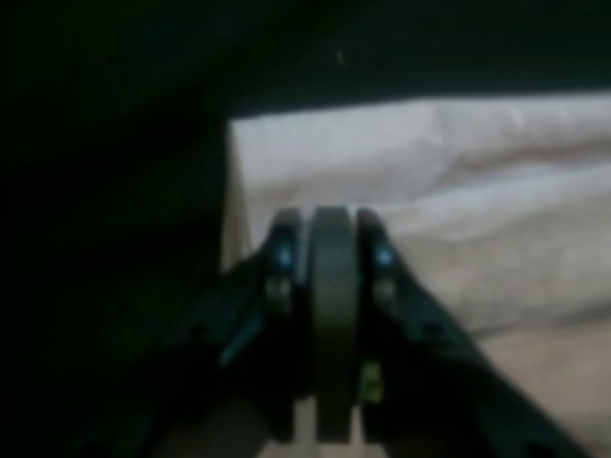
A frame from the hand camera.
[request] how far away is the spot at pixel (336, 393) from the camera in this shot
[reply] roughly 9.8 centimeters
[request] For the spot at pixel (578, 43) and the spot at pixel (224, 443), which is farther from the camera?
[reply] the spot at pixel (578, 43)
[request] How far off is the spot at pixel (594, 344) from the spot at pixel (519, 204)?
[reply] roughly 5.5 centimeters
[request] In this picture, how far from the camera is the spot at pixel (519, 204)?
[reply] roughly 19.4 centimeters
[request] Looking at this photo, what's the depth of the spot at pixel (261, 22)?
[reply] roughly 21.6 centimeters
[request] Does the spot at pixel (141, 173) lie beyond 30 centimeters of the camera?
[reply] no
